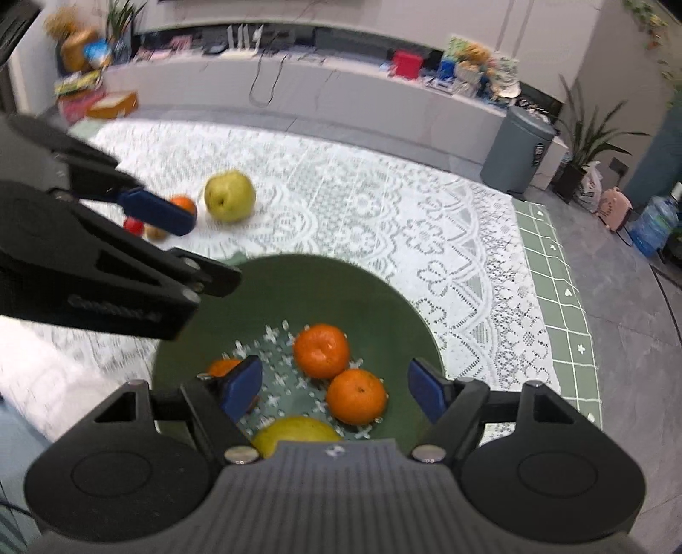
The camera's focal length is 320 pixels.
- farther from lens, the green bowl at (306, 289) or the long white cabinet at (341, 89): the long white cabinet
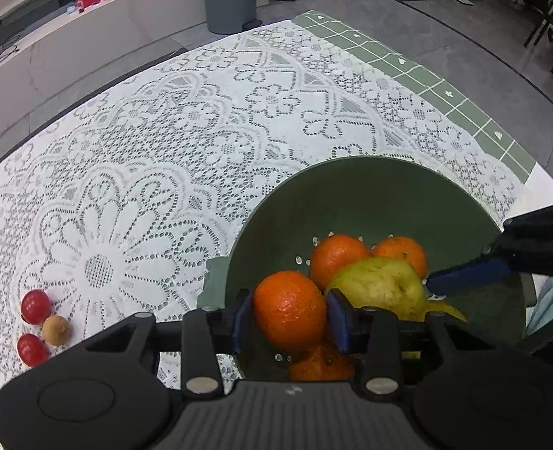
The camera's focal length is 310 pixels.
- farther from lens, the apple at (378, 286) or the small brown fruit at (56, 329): the small brown fruit
